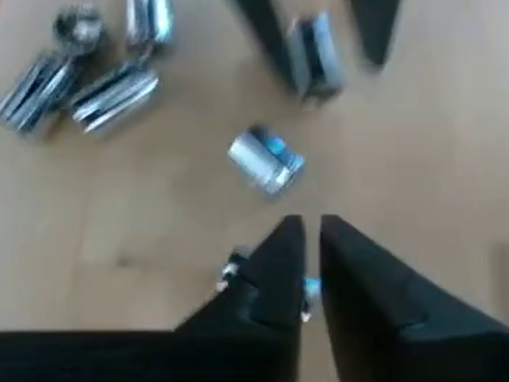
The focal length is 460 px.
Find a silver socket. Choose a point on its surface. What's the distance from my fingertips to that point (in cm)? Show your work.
Where the fingertips would meet: at (325, 233), depth ~ 10.9 cm
Silver socket: at (120, 94), depth ~ 14.1 cm
Ahead = object depth - fingertip depth = 14.1 - 10.9 = 3.2 cm
Right of the fingertips ~ -6.0 cm
Down from the fingertips ~ -3.7 cm
Straight-line distance = sqrt(ahead**2 + right**2 + down**2) = sqrt(3.2**2 + (-6.0)**2 + (-3.7)**2) = 7.7 cm
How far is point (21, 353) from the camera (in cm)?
3.4
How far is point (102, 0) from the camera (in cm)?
16.7
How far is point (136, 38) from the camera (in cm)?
15.2
